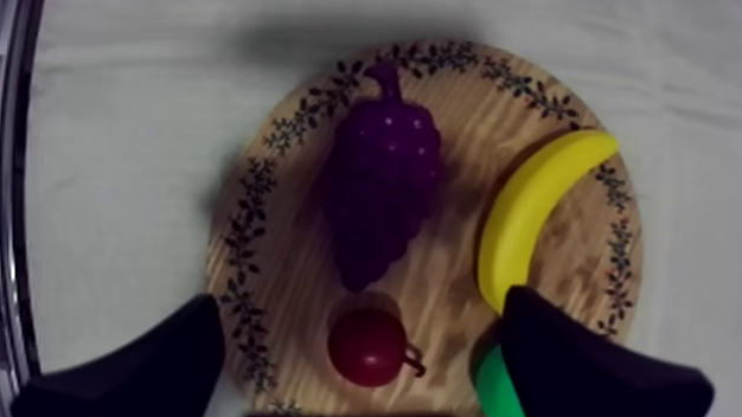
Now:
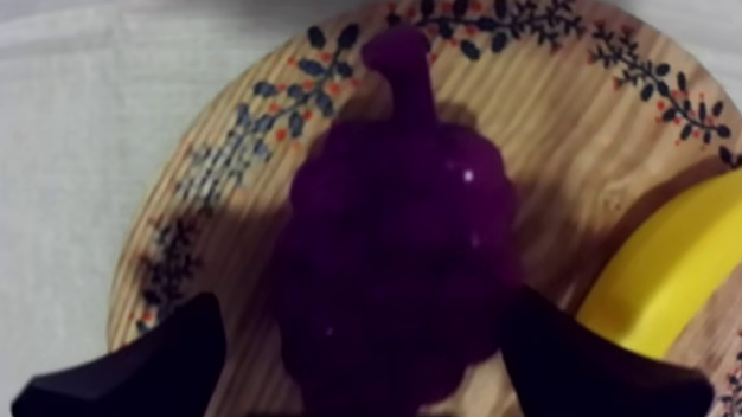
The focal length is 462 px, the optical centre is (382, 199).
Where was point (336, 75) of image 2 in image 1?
[350, 85]
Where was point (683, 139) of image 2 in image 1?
[543, 117]
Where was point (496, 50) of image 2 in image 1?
[430, 73]
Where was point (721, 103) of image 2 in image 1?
[568, 97]
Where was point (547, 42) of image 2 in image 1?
[457, 68]
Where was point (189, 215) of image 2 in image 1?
[271, 156]
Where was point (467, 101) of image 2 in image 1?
[416, 99]
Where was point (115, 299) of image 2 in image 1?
[221, 204]
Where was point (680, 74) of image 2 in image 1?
[539, 81]
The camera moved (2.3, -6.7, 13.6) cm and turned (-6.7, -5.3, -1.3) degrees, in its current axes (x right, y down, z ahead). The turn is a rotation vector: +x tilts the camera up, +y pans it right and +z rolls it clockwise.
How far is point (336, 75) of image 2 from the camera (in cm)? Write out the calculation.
In image 1: (350, 85)
Lens distortion: small
Corrected for the turn = (350, 85) rotated by (6.7, 5.3, 1.3) degrees = (396, 26)
Shift in x = 396 - 336 = 60 px
Pixels from centre = 396 - 382 = 14 px
Depth = (focal length * move right - pixels from centre * move ahead) / shift = (462 * 2.3 - 14 * 13.6) / 60 = (1062.6 - 190.4) / 60 = 872.2 / 60 = 14.5 cm
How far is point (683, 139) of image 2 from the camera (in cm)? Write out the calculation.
In image 1: (543, 117)
Lens distortion: too large to triangulate
Estimated depth ~ 15.8 cm
